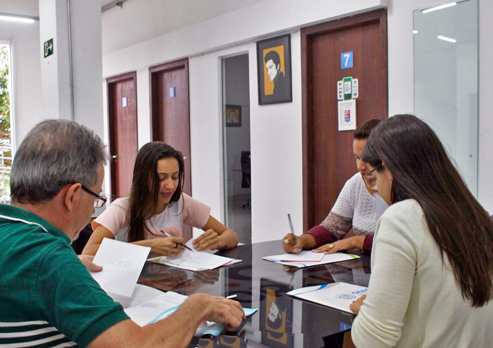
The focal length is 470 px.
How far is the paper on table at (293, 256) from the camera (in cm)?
204.1
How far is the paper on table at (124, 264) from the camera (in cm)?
157.9
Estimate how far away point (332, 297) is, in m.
1.476
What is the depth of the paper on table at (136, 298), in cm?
147.8
